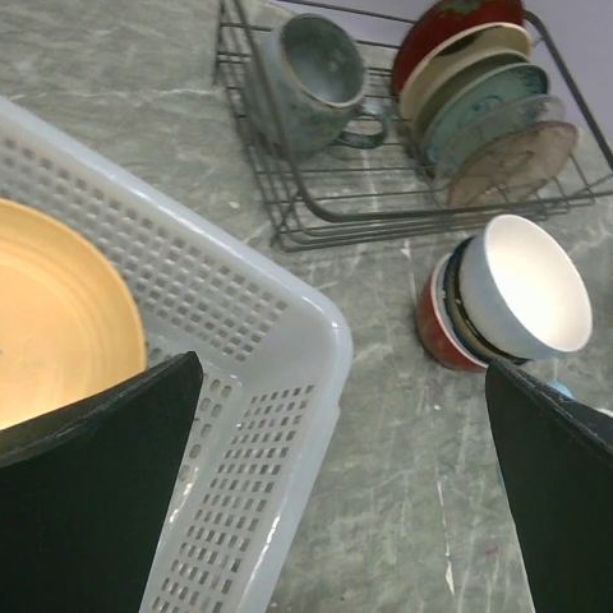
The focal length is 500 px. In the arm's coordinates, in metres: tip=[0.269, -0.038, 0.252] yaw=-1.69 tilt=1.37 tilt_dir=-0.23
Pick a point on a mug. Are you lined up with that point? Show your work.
Mug: pixel (313, 64)
Spot straight below the gripper: (189, 473)
Gap right in the picture ≈ 0.033 m
Gap up in the picture ≈ 0.322 m
Picture right, in the arm's axes = (cos(yaw), sin(yaw)) = (cos(-1.69), sin(-1.69)) = (-0.119, -0.993)
Picture up, in the arm's axes = (-sin(yaw), cos(yaw)) = (0.993, -0.119)
Move = gap right × picture right + gap up × picture up = 0.033 × (-0.119, -0.993) + 0.322 × (0.993, -0.119) = (0.316, -0.071) m
Target = tip + move = (0.269, -0.038) + (0.316, -0.071) = (0.585, -0.109) m
Length of the move = √(0.316² + (-0.071)²) = 0.324 m
Lined up (within 0.02 m)? 0.324 ≥ 0.02, so no
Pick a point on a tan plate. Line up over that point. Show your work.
Tan plate: pixel (517, 162)
Spot straight below the gripper: (189, 473)
Gap right in the picture ≈ 0.257 m
Gap up in the picture ≈ 0.310 m
Picture right, in the arm's axes = (cos(yaw), sin(yaw)) = (cos(-1.69), sin(-1.69)) = (-0.119, -0.993)
Picture up, in the arm's axes = (-sin(yaw), cos(yaw)) = (0.993, -0.119)
Move = gap right × picture right + gap up × picture up = 0.257 × (-0.119, -0.993) + 0.310 × (0.993, -0.119) = (0.277, -0.292) m
Target = tip + move = (0.269, -0.038) + (0.277, -0.292) = (0.546, -0.330) m
Length of the move = √(0.277² + (-0.292)²) = 0.402 m
Lined up to begin with (within 0.02 m)? 0.402 ≥ 0.02, so no
